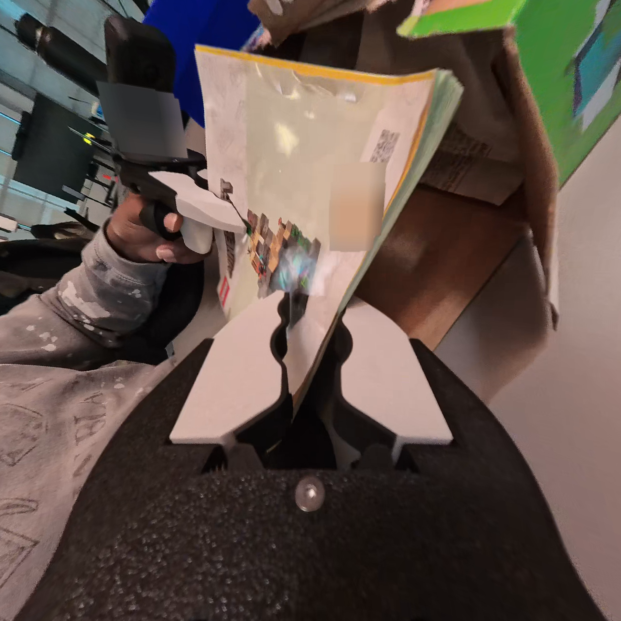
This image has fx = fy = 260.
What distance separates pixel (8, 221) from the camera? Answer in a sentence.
The camera is separated from pixel (8, 221) by 4476 mm.
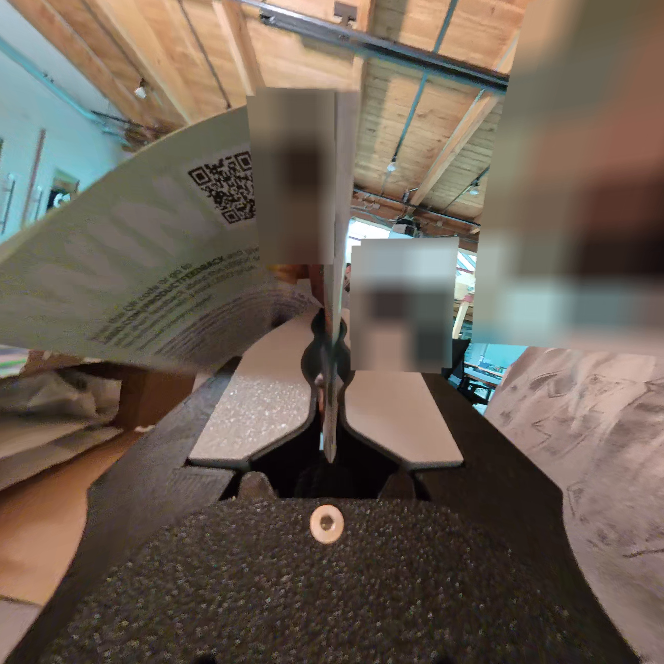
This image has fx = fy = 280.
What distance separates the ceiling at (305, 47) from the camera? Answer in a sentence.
The camera is separated from the ceiling at (305, 47) by 2805 mm.
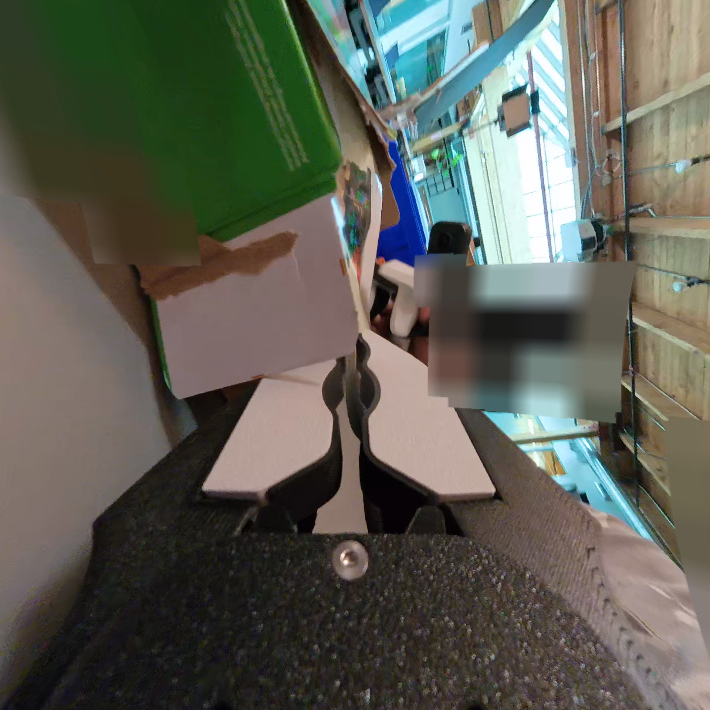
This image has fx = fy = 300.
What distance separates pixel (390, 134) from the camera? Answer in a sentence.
The camera is separated from pixel (390, 134) by 247 mm.
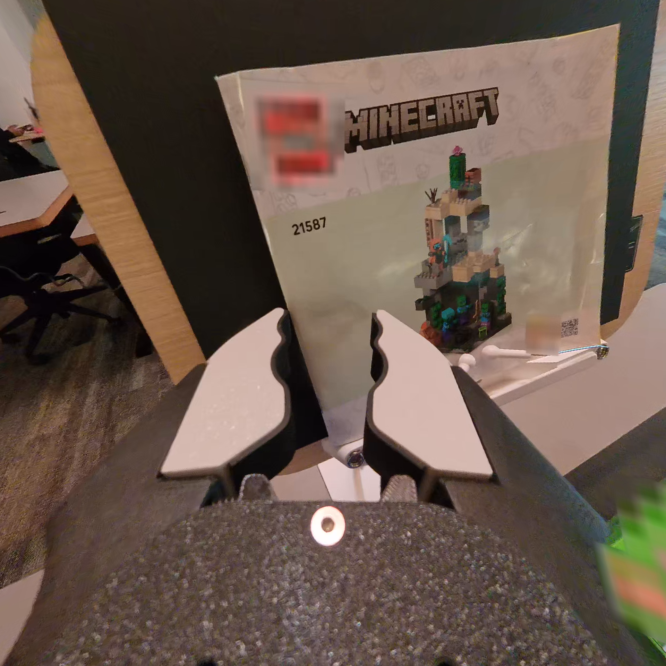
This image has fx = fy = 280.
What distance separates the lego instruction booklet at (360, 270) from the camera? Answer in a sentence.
The camera is separated from the lego instruction booklet at (360, 270) by 143 mm.
